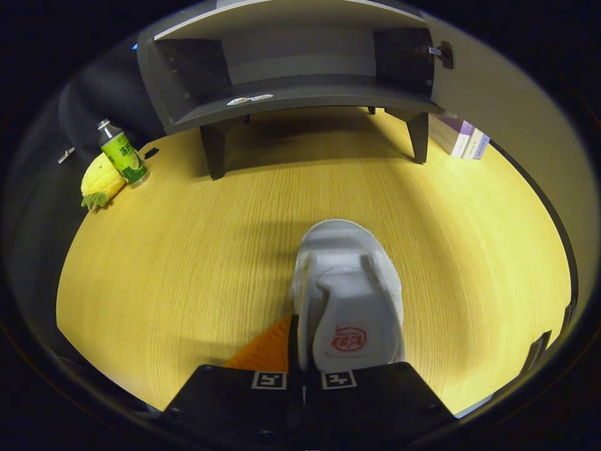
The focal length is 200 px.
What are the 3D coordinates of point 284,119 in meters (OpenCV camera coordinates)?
(-0.038, -0.281, 0.413)

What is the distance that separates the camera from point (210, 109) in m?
0.205

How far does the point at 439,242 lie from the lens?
0.193 m

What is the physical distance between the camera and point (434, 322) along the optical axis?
14.3cm

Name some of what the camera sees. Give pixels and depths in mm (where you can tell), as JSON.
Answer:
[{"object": "green can", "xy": [121, 153]}, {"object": "dark grey shoe cabinet", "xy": [288, 94], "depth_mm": 197}, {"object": "yellow pineapple toy", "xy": [101, 182]}, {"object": "white slipper", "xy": [347, 285]}, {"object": "wooden table", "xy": [181, 263], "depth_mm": 211}]

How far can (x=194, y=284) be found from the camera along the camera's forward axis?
0.636ft

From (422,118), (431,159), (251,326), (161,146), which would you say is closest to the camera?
(251,326)

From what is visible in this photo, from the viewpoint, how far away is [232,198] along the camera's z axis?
26.3 cm

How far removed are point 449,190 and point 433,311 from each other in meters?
0.197

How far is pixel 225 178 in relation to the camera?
0.955 feet

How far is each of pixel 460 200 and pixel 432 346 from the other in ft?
0.729

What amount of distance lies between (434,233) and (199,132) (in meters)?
0.575

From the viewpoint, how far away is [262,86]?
249 mm

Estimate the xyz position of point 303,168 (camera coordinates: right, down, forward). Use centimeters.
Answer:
(0.4, -9.3, 28.2)

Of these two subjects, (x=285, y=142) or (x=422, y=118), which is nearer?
(x=422, y=118)

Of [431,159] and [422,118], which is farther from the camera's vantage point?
[431,159]

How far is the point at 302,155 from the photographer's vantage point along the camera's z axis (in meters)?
0.303

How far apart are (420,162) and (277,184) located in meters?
0.229
